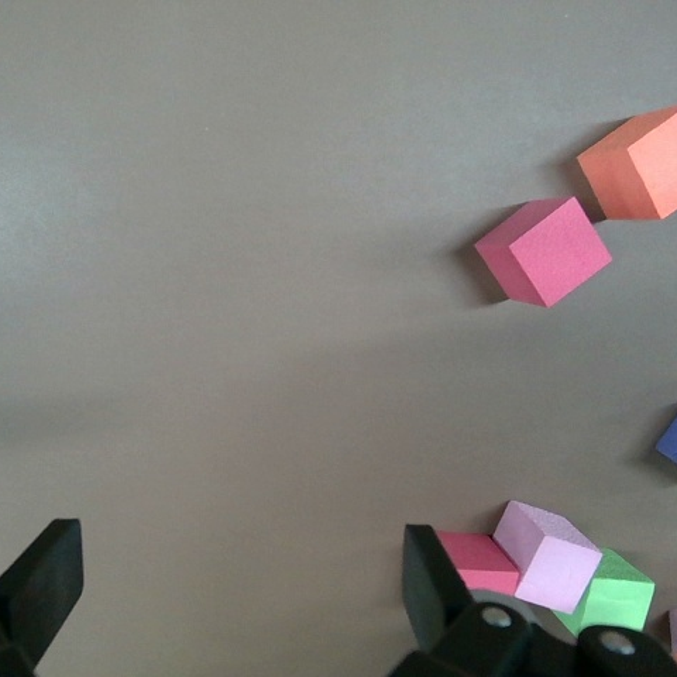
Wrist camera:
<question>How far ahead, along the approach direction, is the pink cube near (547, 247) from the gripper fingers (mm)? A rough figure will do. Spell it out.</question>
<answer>Two hundred fifty millimetres</answer>
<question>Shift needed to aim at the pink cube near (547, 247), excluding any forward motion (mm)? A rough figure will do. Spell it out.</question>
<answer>Two hundred ten millimetres to the right and one hundred thirteen millimetres up</answer>
